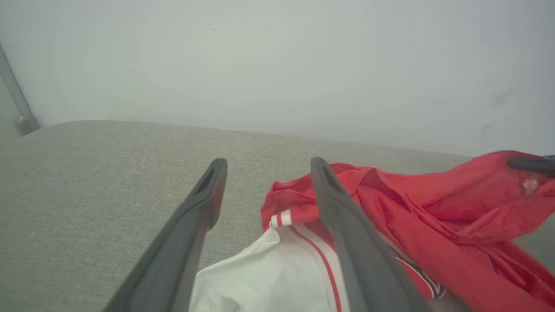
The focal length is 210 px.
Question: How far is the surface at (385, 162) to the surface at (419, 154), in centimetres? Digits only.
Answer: 12.6

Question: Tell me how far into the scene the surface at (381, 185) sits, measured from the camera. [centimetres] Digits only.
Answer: 21.0

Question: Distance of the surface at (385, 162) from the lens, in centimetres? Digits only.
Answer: 38.2

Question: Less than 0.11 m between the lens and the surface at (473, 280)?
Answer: no

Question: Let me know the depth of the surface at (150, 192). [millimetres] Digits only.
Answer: 250

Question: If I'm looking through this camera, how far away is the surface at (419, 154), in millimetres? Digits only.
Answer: 446

